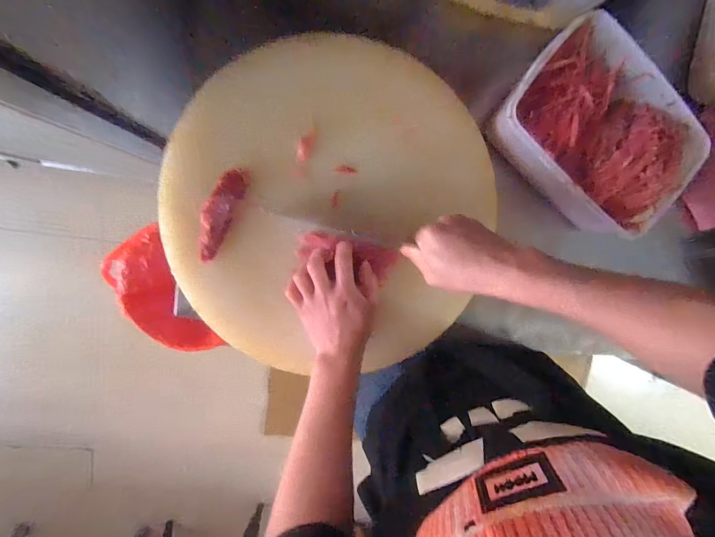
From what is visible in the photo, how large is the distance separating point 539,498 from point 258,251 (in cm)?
36.1

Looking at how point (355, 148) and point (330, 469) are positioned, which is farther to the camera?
point (355, 148)

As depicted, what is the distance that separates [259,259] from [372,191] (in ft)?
0.55

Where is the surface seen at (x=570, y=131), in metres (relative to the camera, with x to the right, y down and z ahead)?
(0.271, -0.174, 0.414)

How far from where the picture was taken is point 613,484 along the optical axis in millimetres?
202

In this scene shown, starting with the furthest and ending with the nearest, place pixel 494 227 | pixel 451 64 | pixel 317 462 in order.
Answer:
1. pixel 451 64
2. pixel 494 227
3. pixel 317 462

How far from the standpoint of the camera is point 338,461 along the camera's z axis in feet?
1.13

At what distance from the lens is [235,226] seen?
0.40 metres

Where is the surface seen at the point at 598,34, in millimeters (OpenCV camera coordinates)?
(298, -290, 402)

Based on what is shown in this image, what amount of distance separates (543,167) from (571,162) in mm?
61

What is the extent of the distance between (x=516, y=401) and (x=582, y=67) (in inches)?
16.62

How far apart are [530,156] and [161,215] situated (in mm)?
457

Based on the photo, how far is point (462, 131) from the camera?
1.366 feet

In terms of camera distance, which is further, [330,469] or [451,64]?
[451,64]

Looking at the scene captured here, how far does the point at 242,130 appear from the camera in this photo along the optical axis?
39.0 cm

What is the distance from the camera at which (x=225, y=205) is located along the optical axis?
388 millimetres

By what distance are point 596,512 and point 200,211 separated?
1.407 feet

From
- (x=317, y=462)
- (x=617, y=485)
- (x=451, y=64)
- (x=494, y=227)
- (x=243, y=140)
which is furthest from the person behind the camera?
(x=451, y=64)

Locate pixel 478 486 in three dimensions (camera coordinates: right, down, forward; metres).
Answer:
(0.093, 0.168, 0.251)

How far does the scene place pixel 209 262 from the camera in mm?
397

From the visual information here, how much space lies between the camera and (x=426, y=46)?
18.69 inches

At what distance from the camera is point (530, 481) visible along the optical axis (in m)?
0.23

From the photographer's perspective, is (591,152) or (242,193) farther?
(591,152)
